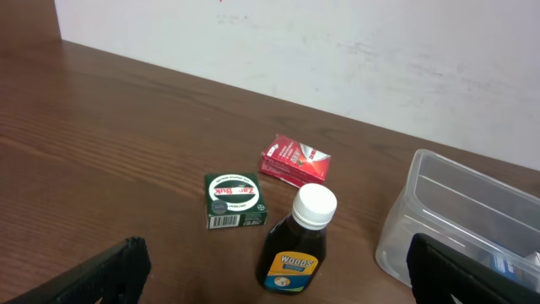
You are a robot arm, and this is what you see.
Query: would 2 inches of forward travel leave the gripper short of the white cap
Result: Yes
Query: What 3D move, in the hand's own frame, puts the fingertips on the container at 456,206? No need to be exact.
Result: 8 inches to the right, 5 inches down, 7 inches forward
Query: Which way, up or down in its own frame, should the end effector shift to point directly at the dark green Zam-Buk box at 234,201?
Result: Down
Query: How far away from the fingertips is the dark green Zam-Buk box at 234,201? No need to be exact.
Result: Approximately 8 inches
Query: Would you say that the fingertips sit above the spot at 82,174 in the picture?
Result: No
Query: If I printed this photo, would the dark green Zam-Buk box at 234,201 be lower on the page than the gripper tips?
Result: No
